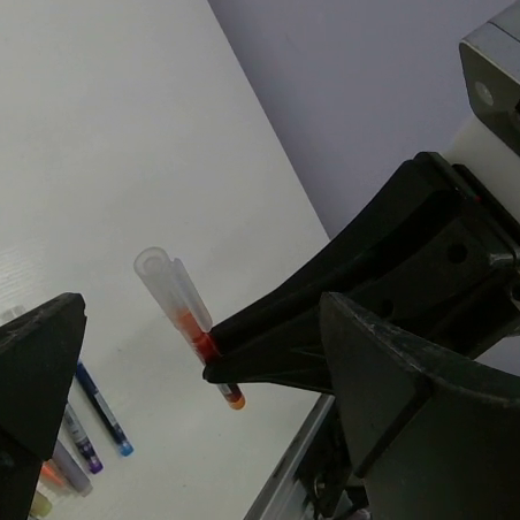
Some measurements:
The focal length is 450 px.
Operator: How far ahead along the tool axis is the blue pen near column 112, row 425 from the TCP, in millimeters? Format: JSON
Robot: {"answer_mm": 36}
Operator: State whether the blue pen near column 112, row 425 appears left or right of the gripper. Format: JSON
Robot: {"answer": "left"}
